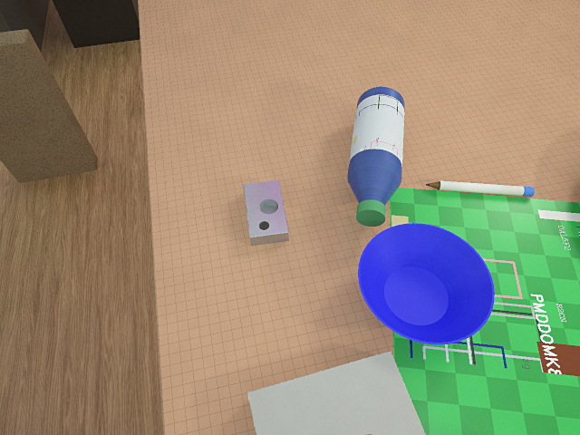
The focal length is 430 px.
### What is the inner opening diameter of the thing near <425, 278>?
Approximately 12.0 cm.

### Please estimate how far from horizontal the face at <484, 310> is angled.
Approximately 51 deg.

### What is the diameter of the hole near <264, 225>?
Approximately 1.1 cm.

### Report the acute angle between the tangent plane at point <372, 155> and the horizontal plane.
Approximately 13 deg.

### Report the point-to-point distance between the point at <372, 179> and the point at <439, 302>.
Approximately 13.9 cm.

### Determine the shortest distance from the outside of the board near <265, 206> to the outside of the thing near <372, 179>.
Approximately 7.2 cm.

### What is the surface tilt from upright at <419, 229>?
Approximately 39 deg.

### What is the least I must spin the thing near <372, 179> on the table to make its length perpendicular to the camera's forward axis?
Approximately 80 deg.

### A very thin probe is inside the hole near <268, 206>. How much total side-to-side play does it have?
Approximately 2.1 cm.

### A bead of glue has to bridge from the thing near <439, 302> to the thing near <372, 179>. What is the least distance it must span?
Approximately 1.5 cm.

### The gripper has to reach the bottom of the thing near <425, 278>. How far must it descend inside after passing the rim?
Approximately 3.6 cm.

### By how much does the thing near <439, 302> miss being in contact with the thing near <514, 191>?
Approximately 8.5 cm.

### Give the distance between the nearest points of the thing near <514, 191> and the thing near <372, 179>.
Approximately 3.7 cm.

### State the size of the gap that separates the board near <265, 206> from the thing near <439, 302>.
Approximately 8.3 cm.

